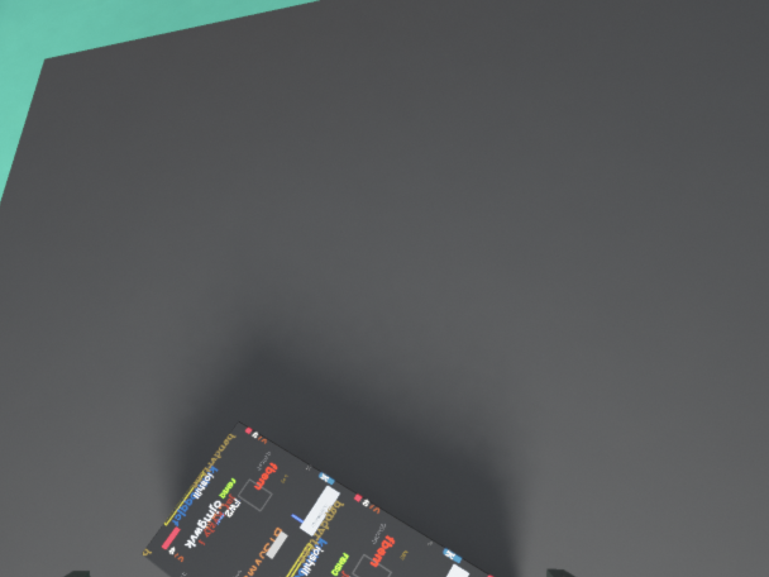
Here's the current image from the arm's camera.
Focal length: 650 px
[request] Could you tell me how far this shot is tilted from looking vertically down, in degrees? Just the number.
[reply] 35
